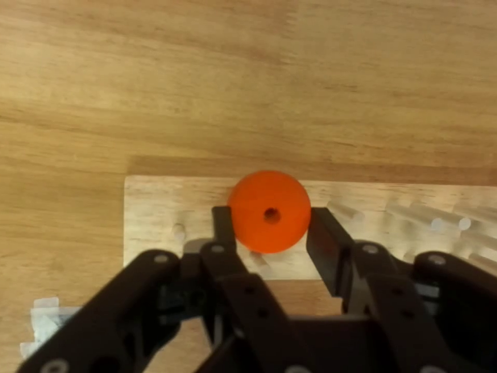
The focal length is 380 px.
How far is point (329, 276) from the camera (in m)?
0.143
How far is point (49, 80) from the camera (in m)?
0.182
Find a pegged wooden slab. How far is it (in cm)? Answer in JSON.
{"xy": [168, 201], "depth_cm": 18.6}
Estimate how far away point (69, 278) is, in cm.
19.9
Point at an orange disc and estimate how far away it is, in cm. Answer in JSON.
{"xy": [269, 200], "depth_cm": 16.3}
